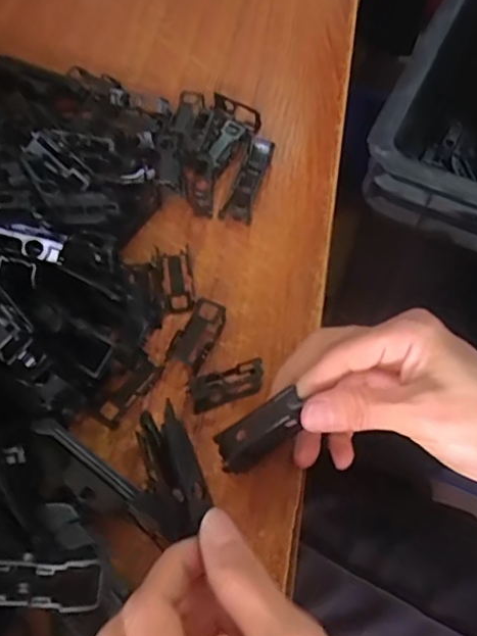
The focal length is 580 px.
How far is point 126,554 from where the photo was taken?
0.261m

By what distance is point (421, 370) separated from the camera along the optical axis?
0.262 metres

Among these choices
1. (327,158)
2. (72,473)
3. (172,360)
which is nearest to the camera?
(72,473)

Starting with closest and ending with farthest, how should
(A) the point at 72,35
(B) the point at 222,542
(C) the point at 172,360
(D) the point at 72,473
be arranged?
(B) the point at 222,542, (D) the point at 72,473, (C) the point at 172,360, (A) the point at 72,35

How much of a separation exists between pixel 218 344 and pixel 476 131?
0.590 meters

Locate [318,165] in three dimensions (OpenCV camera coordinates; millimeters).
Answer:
(53, -100, 376)

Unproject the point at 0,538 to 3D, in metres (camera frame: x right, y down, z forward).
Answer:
(-0.098, 0.091, 0.244)

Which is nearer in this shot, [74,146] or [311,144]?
[74,146]

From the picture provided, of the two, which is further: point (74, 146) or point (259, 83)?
point (259, 83)

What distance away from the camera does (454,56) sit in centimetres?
79.5

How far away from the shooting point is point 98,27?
17.40 inches

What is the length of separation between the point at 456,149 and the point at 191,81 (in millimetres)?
434

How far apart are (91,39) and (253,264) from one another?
24.2 cm

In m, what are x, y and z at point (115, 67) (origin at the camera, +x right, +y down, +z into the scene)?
(-0.093, -0.190, 0.425)

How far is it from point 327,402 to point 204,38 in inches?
12.60

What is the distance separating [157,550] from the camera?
26.6 centimetres

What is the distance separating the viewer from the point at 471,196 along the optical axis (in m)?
0.351

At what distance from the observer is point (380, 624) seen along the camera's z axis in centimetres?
37.4

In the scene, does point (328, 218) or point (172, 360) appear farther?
point (328, 218)

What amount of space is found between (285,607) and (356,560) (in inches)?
8.30

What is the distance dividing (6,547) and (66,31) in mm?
383

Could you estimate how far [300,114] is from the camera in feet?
1.300

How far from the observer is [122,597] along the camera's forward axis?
0.809 ft
